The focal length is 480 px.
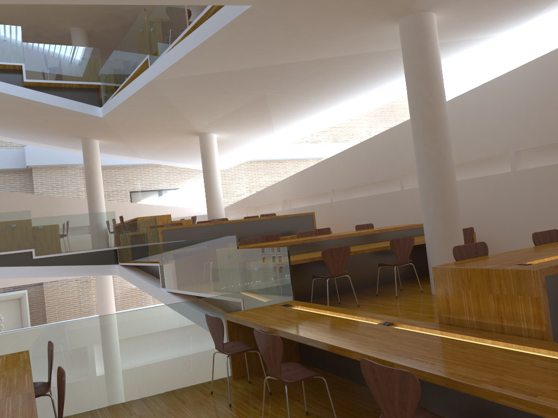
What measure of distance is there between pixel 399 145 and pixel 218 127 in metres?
4.48

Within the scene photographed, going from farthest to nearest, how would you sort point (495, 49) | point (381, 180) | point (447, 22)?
point (381, 180) > point (495, 49) > point (447, 22)

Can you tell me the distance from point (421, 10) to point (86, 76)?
24.7 ft

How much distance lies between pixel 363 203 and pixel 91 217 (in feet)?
18.5

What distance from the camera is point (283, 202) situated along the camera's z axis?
40.7 feet

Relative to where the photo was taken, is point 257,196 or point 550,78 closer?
point 550,78

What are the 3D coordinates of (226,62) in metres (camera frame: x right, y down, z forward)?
(-0.76, -2.12, 6.99)

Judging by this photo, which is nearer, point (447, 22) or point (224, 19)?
point (224, 19)

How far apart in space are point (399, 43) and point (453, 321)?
4.68 metres

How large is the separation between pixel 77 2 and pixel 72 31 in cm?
973

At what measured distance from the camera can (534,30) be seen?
6.37 m

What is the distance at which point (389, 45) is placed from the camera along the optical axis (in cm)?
674

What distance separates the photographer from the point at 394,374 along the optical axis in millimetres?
2110

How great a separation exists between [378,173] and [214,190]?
172 inches

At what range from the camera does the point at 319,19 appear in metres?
5.55

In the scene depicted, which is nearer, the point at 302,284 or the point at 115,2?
the point at 115,2

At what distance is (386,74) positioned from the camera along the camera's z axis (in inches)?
314

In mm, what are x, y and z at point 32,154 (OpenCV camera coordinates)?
(-7110, -1567, 13966)

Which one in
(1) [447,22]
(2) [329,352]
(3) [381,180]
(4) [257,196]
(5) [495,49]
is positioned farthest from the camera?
(4) [257,196]

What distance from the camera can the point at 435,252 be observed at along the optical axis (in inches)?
218

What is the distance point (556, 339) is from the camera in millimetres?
2628

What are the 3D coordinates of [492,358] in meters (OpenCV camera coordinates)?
(1.05, 0.73, 2.37)

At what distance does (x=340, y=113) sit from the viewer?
1017cm
